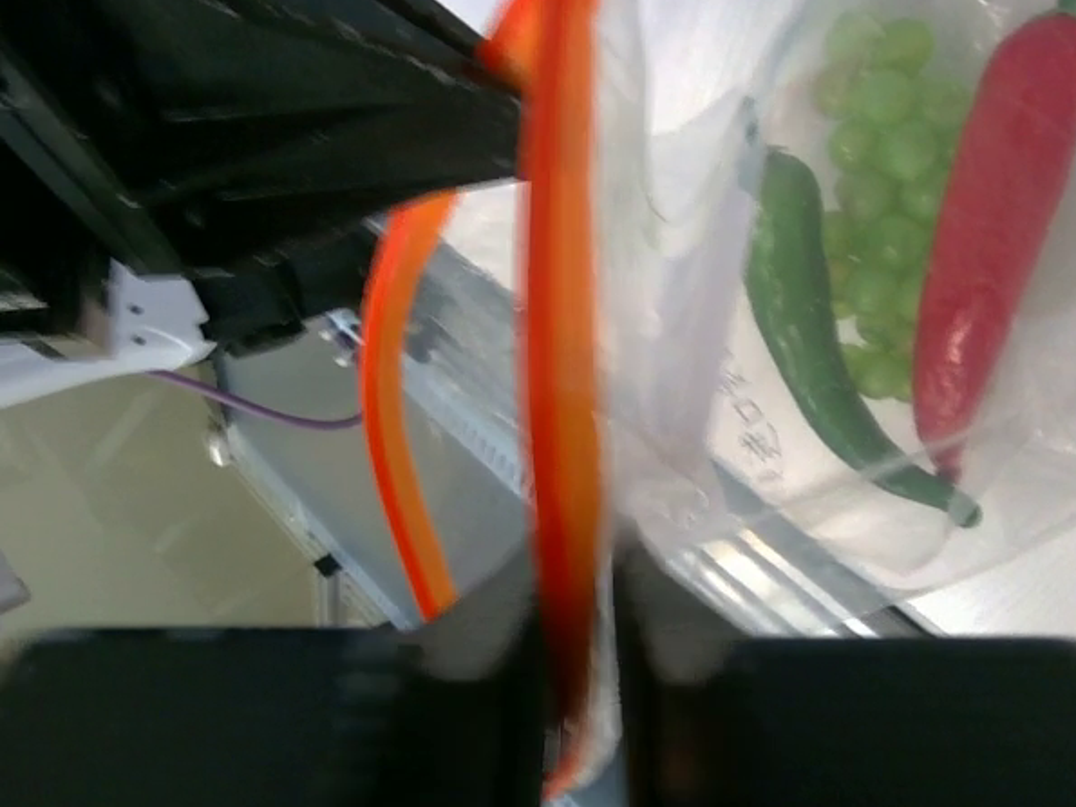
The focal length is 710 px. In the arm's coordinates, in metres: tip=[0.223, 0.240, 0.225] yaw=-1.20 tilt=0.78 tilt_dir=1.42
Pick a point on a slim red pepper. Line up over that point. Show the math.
Slim red pepper: at (1038, 87)
Spot straight below the gripper: (921, 280)
Error right in the picture ≈ 0.023 m
Error up in the picture ≈ 0.071 m
Picture right, in the arm's axes = (cos(yaw), sin(yaw)) = (cos(-1.20), sin(-1.20)) = (0.362, -0.932)
Picture up, in the arm's axes = (-sin(yaw), cos(yaw)) = (0.932, 0.362)
Move = error right × picture right + error up × picture up = 0.023 × (0.362, -0.932) + 0.071 × (0.932, 0.362) = (0.074, 0.004) m
New position = tip + move = (0.223, 0.240) + (0.074, 0.004) = (0.297, 0.244) m
Length of the move = √(0.074² + 0.004²) = 0.074 m
Lined up before the move (within 0.02 m)? 0.074 ≥ 0.02, so no
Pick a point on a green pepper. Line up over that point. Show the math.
Green pepper: at (789, 292)
Spot straight below the gripper: (921, 280)
Error right in the picture ≈ -0.055 m
Error up in the picture ≈ -0.017 m
Picture right, in the arm's axes = (cos(yaw), sin(yaw)) = (cos(-1.20), sin(-1.20)) = (0.362, -0.932)
Picture up, in the arm's axes = (-sin(yaw), cos(yaw)) = (0.932, 0.362)
Move = error right × picture right + error up × picture up = -0.055 × (0.362, -0.932) + (-0.017) × (0.932, 0.362) = (-0.036, 0.045) m
New position = tip + move = (0.223, 0.240) + (-0.036, 0.045) = (0.187, 0.285) m
Length of the move = √((-0.036)² + 0.045²) = 0.058 m
Lined up before the move (within 0.02 m)? 0.058 ≥ 0.02, so no
